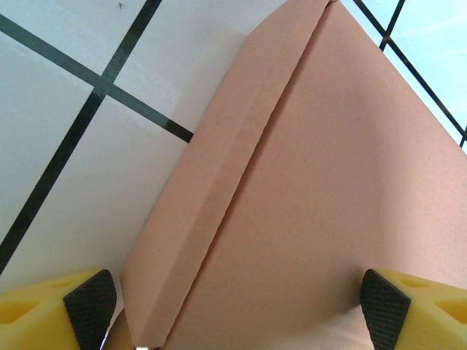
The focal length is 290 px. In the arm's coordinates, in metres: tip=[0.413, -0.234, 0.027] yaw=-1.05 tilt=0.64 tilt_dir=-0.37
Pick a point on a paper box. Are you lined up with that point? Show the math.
Paper box: at (318, 174)
Where the gripper would land, going straight down: (236, 281)
Error right in the image: about 0.019 m
Error up in the image: about 0.035 m
Image right, in the arm's axes = (cos(yaw), sin(yaw)) = (cos(-1.05), sin(-1.05)) = (0.498, -0.867)
Image up, in the arm's axes = (-sin(yaw), cos(yaw)) = (0.867, 0.498)
Move = error right * image right + error up * image up = 0.019 * (0.498, -0.867) + 0.035 * (0.867, 0.498) = (0.040, 0.001) m
Goal = tip + move = (0.413, -0.234) + (0.040, 0.001) = (0.453, -0.233) m
Distance to move = sqrt(0.040^2 + 0.001^2) = 0.040 m
Lined up (within 0.02 m)? 0.040 >= 0.02, so no
